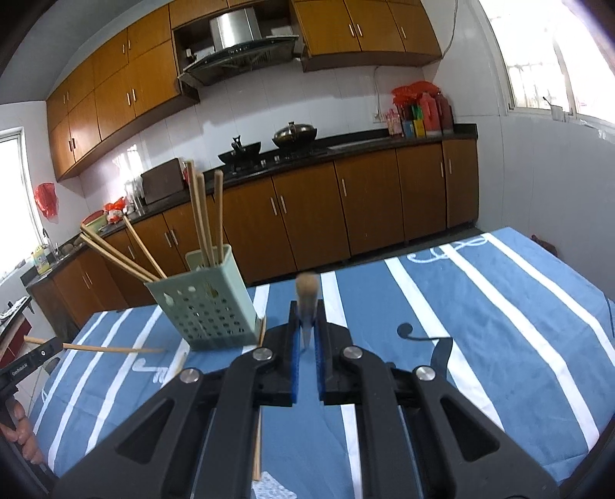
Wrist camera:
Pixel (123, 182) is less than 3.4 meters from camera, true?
yes

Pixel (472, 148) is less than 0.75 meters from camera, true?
no

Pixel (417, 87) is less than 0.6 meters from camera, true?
no

